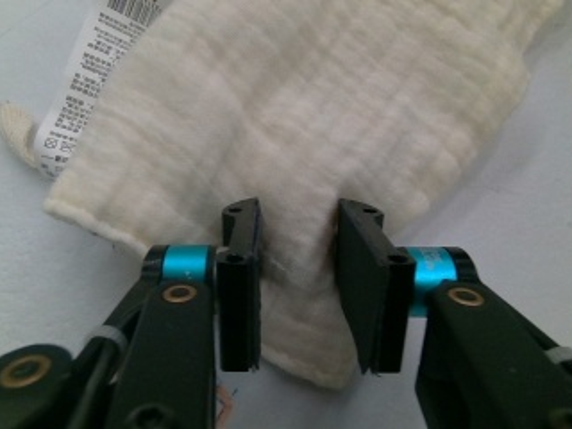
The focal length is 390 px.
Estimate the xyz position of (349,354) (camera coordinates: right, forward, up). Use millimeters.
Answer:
(14, 90, -32)

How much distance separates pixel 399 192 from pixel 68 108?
0.111m

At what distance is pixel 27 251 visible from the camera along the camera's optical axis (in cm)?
11.1

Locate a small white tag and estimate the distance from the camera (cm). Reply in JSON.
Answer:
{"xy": [84, 86], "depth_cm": 12.7}

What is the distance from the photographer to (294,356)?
0.091m

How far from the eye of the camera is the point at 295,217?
3.75 inches

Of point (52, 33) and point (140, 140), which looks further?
point (52, 33)

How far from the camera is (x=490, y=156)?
5.33 inches

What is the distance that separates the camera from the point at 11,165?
0.123 m

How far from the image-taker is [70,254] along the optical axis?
11.2 cm

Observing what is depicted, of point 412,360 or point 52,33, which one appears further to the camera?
point 52,33

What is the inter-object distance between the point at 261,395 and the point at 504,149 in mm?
113

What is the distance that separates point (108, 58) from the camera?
0.125 metres

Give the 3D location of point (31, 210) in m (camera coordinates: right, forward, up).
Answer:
(-0.080, 0.117, 0.001)

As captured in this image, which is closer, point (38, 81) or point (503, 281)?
point (503, 281)

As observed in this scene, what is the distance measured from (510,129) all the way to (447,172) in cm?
5.4

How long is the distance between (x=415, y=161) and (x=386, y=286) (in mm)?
46

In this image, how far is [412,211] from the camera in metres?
0.103
